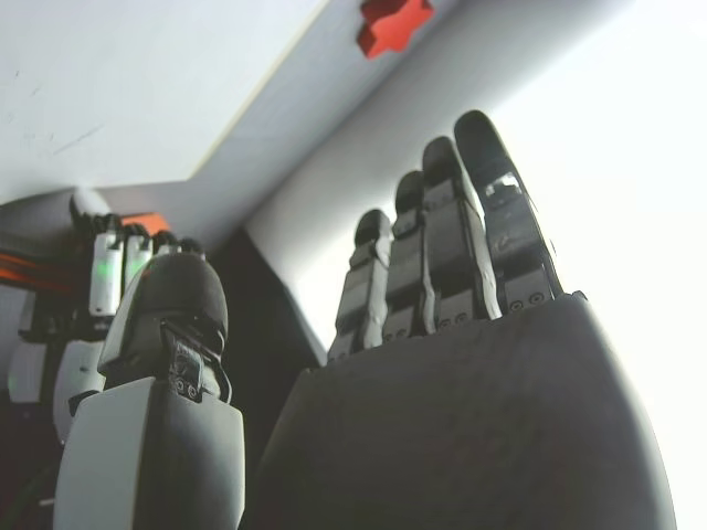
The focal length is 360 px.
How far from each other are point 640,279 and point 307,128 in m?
0.38

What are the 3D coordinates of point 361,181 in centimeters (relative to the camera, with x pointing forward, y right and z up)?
(43.1, -1.9, 11.9)

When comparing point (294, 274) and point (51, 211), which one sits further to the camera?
point (294, 274)

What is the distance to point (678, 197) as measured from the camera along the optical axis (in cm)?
33.6

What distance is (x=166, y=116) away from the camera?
22.9 centimetres

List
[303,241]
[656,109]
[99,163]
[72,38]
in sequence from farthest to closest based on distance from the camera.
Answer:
[303,241]
[656,109]
[99,163]
[72,38]

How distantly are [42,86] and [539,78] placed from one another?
0.36 meters

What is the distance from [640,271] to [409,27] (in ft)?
1.06

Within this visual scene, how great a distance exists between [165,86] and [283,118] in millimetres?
129

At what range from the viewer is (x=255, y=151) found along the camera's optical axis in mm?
352

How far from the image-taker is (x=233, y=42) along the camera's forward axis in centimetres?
20.8

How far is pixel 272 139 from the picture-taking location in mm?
349

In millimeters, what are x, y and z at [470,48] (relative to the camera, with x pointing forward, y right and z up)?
(345, 87, 223)

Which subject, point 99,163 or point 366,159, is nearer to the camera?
point 99,163

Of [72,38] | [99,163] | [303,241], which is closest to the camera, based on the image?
[72,38]

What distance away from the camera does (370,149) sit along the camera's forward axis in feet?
1.36

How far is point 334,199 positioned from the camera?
454 millimetres

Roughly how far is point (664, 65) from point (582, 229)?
154 mm

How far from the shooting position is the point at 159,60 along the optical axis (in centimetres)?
18.7

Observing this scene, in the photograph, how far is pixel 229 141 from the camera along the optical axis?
304 millimetres

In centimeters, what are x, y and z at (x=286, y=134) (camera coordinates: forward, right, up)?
(35.8, -9.0, 14.5)

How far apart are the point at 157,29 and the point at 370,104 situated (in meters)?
0.26

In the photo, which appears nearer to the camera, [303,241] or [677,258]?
[677,258]
